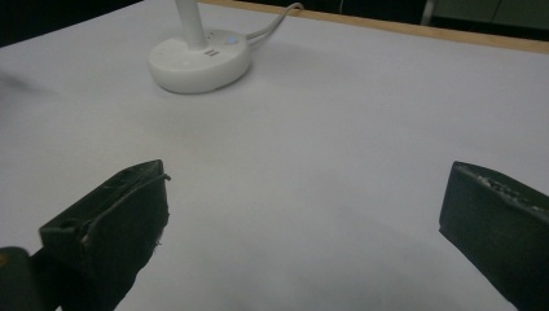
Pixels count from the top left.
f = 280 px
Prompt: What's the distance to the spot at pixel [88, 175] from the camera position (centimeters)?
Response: 22.5 cm

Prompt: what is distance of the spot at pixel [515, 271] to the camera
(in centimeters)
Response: 6.5 cm

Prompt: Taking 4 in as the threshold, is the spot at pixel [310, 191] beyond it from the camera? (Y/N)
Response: Y

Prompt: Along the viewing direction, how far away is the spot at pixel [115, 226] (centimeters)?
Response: 6.2 cm

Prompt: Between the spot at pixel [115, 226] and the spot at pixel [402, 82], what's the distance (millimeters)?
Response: 306 mm

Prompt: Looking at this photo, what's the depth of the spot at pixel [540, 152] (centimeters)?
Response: 21.0 cm

